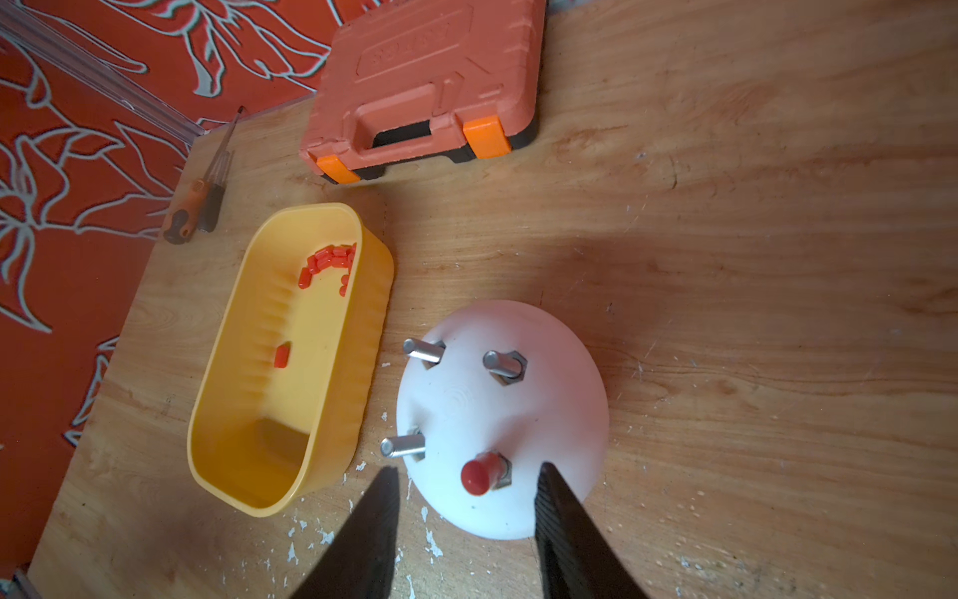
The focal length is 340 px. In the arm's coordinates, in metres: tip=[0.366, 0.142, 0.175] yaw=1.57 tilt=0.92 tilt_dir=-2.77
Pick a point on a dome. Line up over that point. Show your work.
Dome: pixel (559, 394)
Going straight down, the gripper lands at: (522, 467)
Error right in the picture ≈ 0.016 m
Error up in the picture ≈ 0.028 m
Picture right, in the arm's axes = (cos(yaw), sin(yaw)) = (cos(1.57), sin(1.57)) = (0.001, 1.000)
Picture up, in the arm's axes = (-sin(yaw), cos(yaw)) = (-1.000, 0.001)
Move = error right × picture right + error up × picture up = 0.016 × (0.001, 1.000) + 0.028 × (-1.000, 0.001) = (-0.028, 0.016) m
New position = tip + move = (0.366, 0.142) + (-0.028, 0.016) = (0.338, 0.158) m
Distance to move = √((-0.028)² + 0.016²) = 0.032 m
Lined up before the move (within 0.02 m)? 0.032 ≥ 0.02, so no
